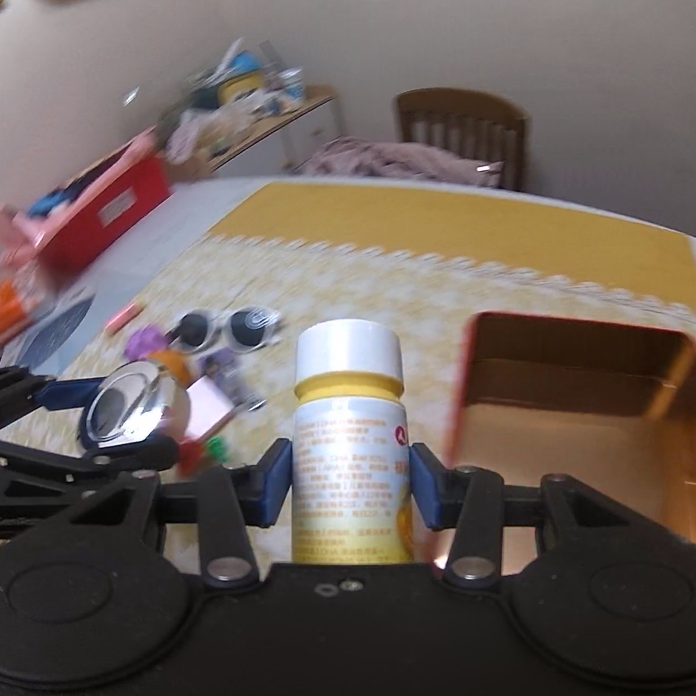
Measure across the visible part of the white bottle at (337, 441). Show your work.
Actual size ≈ 3.8 cm
Opposite edges: (293, 442), (408, 441)
Size in pixels = √((408 - 293)² + (442 - 441)²) = 115 px
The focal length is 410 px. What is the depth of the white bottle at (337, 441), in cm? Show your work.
Depth = focal length · actual size / size in pixels = 410 · 3.8 / 115 = 13.5 cm
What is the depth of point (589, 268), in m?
0.388
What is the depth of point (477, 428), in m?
0.288
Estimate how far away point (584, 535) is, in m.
0.060
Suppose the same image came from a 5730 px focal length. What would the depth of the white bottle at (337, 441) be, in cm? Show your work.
Depth = focal length · actual size / size in pixels = 5730 · 3.8 / 115 = 189.3 cm
